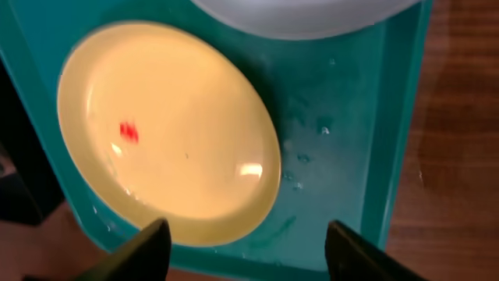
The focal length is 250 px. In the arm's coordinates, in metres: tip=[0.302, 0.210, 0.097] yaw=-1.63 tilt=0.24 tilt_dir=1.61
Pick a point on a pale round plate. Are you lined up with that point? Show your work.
Pale round plate: pixel (167, 128)
Where the gripper would land: (281, 128)
Offset right in the picture ~ -0.092 m
Offset up in the picture ~ -0.008 m
Picture right, in the arm's axes = (cos(yaw), sin(yaw)) = (cos(-1.63), sin(-1.63)) = (-0.059, -0.998)
Picture up, in the arm's axes = (-sin(yaw), cos(yaw)) = (0.998, -0.059)
Move = offset right * picture right + offset up * picture up = -0.092 * (-0.059, -0.998) + (-0.008) * (0.998, -0.059) = (-0.003, 0.092) m
Goal = tip + move = (0.302, 0.210) + (-0.003, 0.092) = (0.299, 0.302) m
Length of the move = sqrt((-0.003)**2 + 0.092**2) = 0.092 m
Lined up (within 0.02 m)? 0.092 >= 0.02, so no
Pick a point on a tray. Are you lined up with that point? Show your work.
Tray: pixel (335, 83)
Where the gripper would land: (281, 128)
Offset right in the picture ~ 0.033 m
Offset up in the picture ~ 0.035 m
Picture right, in the arm's axes = (cos(yaw), sin(yaw)) = (cos(-1.63), sin(-1.63)) = (-0.059, -0.998)
Picture up, in the arm's axes = (-sin(yaw), cos(yaw)) = (0.998, -0.059)
Move = offset right * picture right + offset up * picture up = 0.033 * (-0.059, -0.998) + 0.035 * (0.998, -0.059) = (0.033, -0.035) m
Goal = tip + move = (0.302, 0.210) + (0.033, -0.035) = (0.335, 0.175) m
Length of the move = sqrt(0.033**2 + (-0.035)**2) = 0.048 m
Lined up (within 0.02 m)? 0.048 >= 0.02, so no
